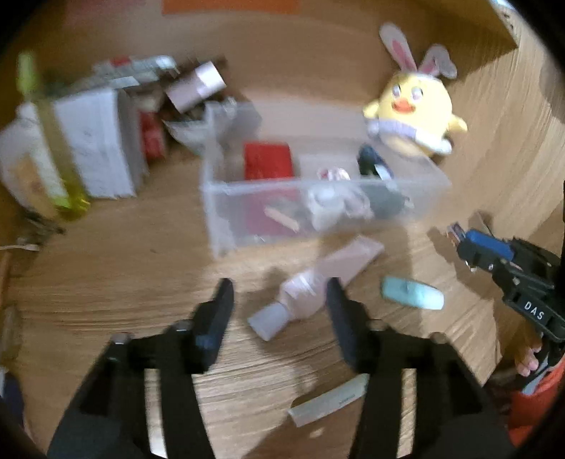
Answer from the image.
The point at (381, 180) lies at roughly 16.4 cm from the camera.
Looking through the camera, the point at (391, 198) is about 18.9 cm away.
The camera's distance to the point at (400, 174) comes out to 27.5 cm.
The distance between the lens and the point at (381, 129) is 29.4 cm.
